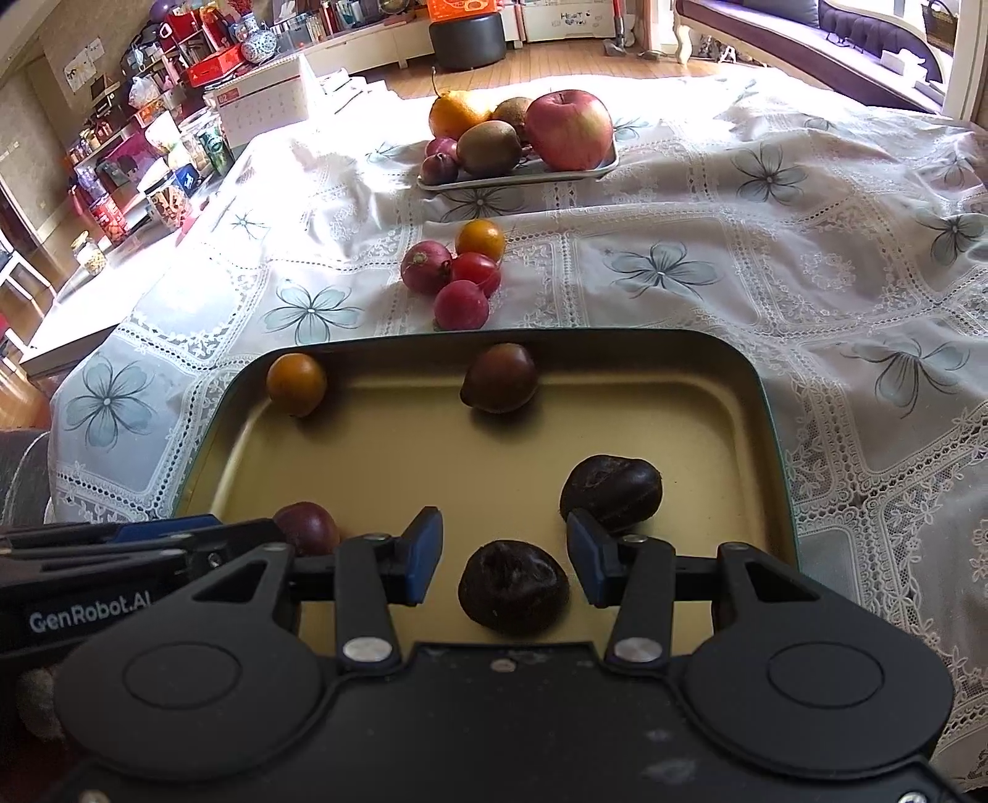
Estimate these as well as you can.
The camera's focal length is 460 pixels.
Would rotating the camera to the left push the orange fruit at x=296, y=383 further from the centre of view?
Answer: no
To slide the dark red fruit at x=306, y=525 away from the centre of the photo, which side of it should I push, right or left?
Answer: right
If objects in the photo were listed from top to bottom, which of the orange fruit at x=296, y=383 or the dark chestnut at x=512, y=586 would come earlier?
Answer: the orange fruit
Which direction, left or right, would the brown fruit at x=499, y=378 need to go to end up on the other side of the orange fruit at x=296, y=383 as seen by the camera?
Answer: left
Using only one horizontal arrow key, which one, right or left, walks a crosshair from the brown fruit at x=499, y=378 onto the dark red fruit at x=306, y=525?
Answer: left
